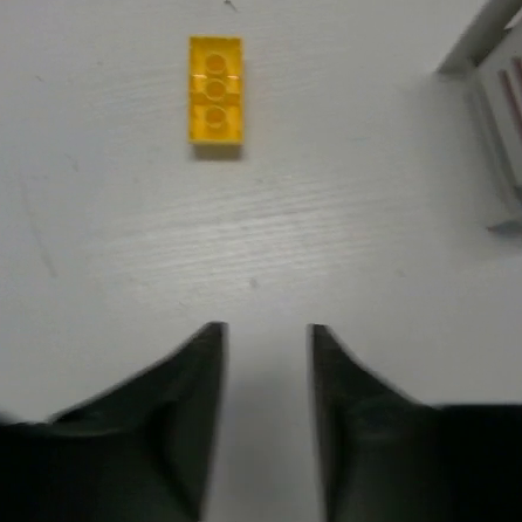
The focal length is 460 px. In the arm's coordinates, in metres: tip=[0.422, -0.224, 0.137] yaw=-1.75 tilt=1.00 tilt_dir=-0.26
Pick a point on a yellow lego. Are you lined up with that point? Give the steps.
Yellow lego: pixel (215, 91)
Spot straight below the gripper: (250, 334)
Gap right in the picture ≈ -0.022 m
Gap up in the picture ≈ 0.136 m
Picture right, in the arm's axes = (cos(yaw), sin(yaw)) = (cos(-1.75), sin(-1.75)) = (-0.178, -0.984)
Picture up, in the arm's axes = (-sin(yaw), cos(yaw)) = (0.984, -0.178)
Move = gap right × picture right + gap up × picture up = -0.022 × (-0.178, -0.984) + 0.136 × (0.984, -0.178) = (0.138, -0.003) m
Target = tip + move = (0.422, -0.224) + (0.138, -0.003) = (0.560, -0.227) m
Length of the move = √(0.138² + (-0.003)²) = 0.138 m
Lined up (within 0.02 m)? 0.138 ≥ 0.02, so no
